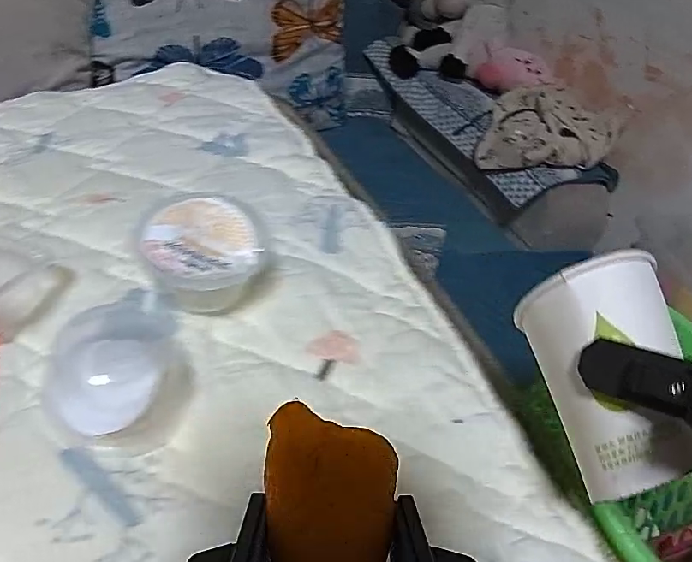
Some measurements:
[INFO] depth of point (359, 56): 127.9 centimetres
[INFO] flat brown scrap (x, y): (329, 507)
[INFO] sealed pudding cup in view: Yes
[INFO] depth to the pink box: Pink box not found
